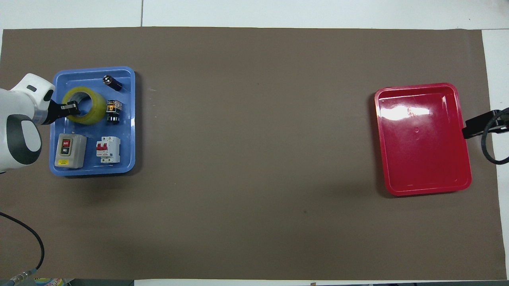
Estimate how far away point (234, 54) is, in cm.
88.7
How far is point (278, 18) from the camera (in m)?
0.912
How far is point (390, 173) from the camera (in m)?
0.827
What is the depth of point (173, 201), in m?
0.841
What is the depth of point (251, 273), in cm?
81.5
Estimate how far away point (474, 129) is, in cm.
47.0
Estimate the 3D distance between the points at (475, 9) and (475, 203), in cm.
64.0
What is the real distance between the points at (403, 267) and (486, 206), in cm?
32.2
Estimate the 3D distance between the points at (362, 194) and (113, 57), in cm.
90.7
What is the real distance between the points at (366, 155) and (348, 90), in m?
0.216
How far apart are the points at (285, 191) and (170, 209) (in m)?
0.359
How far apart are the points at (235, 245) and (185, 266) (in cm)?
16.2
